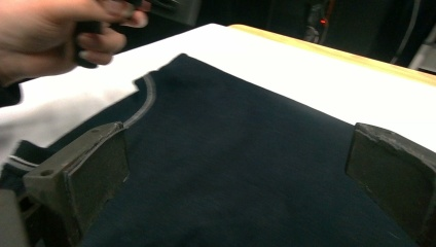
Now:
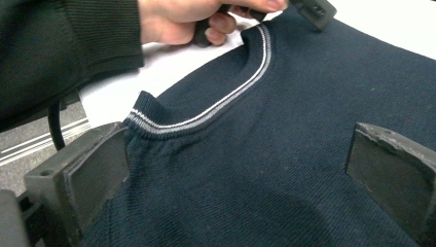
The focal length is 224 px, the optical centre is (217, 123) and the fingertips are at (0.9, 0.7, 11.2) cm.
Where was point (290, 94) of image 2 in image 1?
[164, 128]
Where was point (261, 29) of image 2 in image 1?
[147, 77]
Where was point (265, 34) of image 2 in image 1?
[150, 81]
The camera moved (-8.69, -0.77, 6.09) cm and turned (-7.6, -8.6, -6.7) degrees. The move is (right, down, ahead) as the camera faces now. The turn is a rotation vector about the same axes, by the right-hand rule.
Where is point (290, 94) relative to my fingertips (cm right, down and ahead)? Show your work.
Match in image 1: (164, 128)
Lens distortion: small
With the camera's turn undone = (164, 128) rotated by (7.6, 8.6, 6.7) degrees = (200, 94)
Disparity in x = 200 - 290 = -90 px
Pixels from centre = 200 - 217 = -17 px
Depth = (focal length × move right - pixels from centre × move ahead) / disparity = (224 × (-8.69) - (-17) × 6.09) / (-90) = (-1946.56 - (-103.53)) / (-90) = -1843.03 / (-90) = 20.5 cm
Right of the camera = (x - centre x) × depth / focal length = (290 - 217) × 20.5 / 224 = 6.7 cm
Down from the camera = (y - centre y) × depth / focal length = (94 - 123) × 20.5 / 224 = -2.7 cm
From the fingertips = (right, down, depth) - fingertips = (6.7, -2.7, 20.5) - (0.9, 0.7, 11.2) = (5.8, -3.4, 9.3) cm
Would the fingertips close on that exact spot? no
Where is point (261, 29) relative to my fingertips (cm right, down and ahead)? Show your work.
Match in image 1: (147, 77)
Lens distortion: small
With the camera's turn undone = (147, 77) rotated by (7.6, 8.6, 6.7) degrees = (188, 41)
Disparity in x = 188 - 261 = -73 px
Pixels from centre = 188 - 217 = -29 px
Depth = (focal length × move right - pixels from centre × move ahead) / disparity = (224 × (-8.69) - (-29) × 6.09) / (-73) = (-1946.56 - (-176.61)) / (-73) = -1769.95 / (-73) = 24.2 cm
Right of the camera = (x - centre x) × depth / focal length = (261 - 217) × 24.2 / 224 = 4.8 cm
Down from the camera = (y - centre y) × depth / focal length = (29 - 123) × 24.2 / 224 = -10.2 cm
From the fingertips = (right, down, depth) - fingertips = (4.8, -10.2, 24.2) - (0.9, 0.7, 11.2) = (3.9, -10.9, 13.0) cm
Would the fingertips close on that exact spot? no
